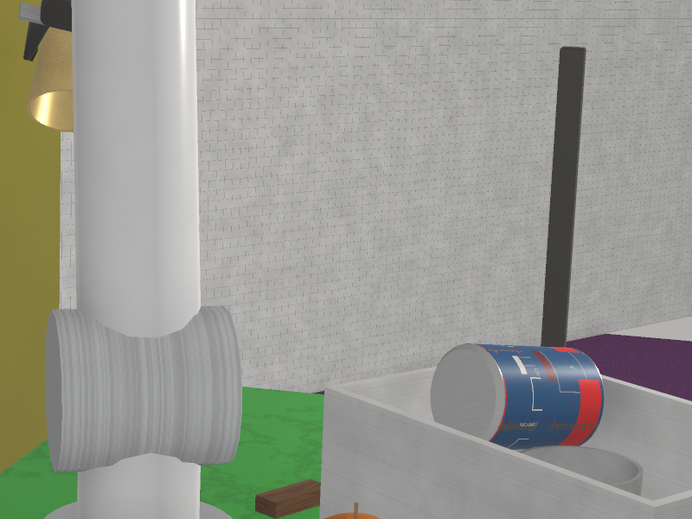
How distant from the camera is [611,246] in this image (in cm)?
571.9

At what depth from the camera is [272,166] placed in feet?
15.127

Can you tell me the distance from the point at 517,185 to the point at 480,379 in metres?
4.252

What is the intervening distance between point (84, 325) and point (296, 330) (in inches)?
146.97

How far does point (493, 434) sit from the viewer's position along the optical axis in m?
1.111

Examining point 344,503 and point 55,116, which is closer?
point 344,503

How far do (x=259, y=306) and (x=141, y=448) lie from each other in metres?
3.618

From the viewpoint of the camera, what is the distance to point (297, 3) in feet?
15.007

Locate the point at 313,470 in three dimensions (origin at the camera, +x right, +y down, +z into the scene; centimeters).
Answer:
(-2.7, 17.5, 135.1)

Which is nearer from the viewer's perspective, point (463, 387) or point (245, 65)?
point (463, 387)

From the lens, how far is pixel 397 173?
4.951 meters

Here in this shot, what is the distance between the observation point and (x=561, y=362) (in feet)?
3.798

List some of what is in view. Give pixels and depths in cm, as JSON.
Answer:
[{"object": "can", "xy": [519, 394], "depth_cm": 111.4}]

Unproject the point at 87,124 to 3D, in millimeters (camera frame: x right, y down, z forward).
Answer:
(-168, -88, 1062)

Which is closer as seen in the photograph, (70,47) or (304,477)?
(304,477)

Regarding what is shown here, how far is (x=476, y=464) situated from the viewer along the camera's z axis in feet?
3.424

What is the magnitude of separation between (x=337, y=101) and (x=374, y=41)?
220 millimetres

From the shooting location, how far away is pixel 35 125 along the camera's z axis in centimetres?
153.9
